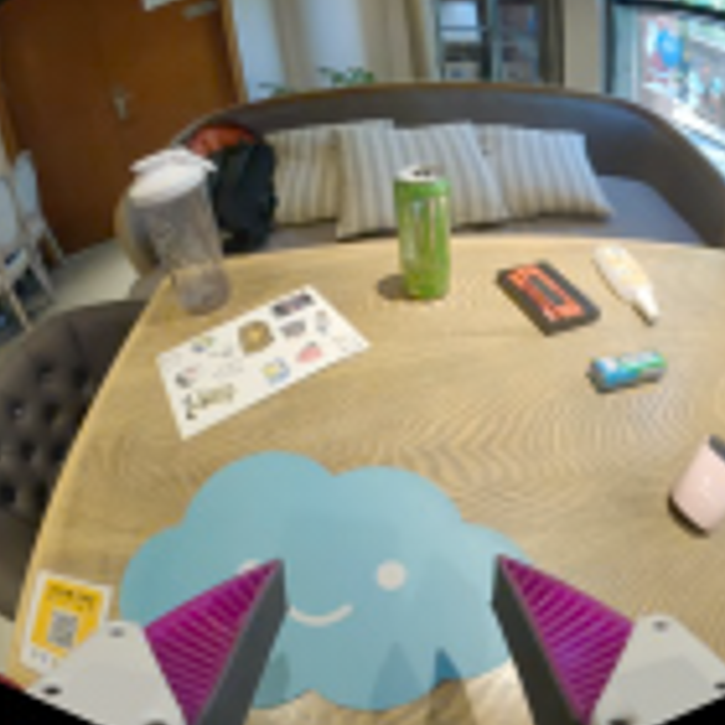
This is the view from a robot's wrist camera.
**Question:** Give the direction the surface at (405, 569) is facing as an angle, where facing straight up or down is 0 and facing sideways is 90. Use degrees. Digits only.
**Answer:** 1

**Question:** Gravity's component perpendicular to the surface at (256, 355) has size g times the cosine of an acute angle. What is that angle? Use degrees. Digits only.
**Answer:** 1

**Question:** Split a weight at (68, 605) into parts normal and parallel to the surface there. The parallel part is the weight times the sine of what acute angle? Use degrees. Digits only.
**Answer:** 1

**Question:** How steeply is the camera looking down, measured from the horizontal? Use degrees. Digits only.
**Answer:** 42

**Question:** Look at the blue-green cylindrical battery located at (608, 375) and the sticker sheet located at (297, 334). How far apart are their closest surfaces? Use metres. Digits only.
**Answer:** 0.240

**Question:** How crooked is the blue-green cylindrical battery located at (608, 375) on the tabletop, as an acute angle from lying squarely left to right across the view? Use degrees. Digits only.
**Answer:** 1

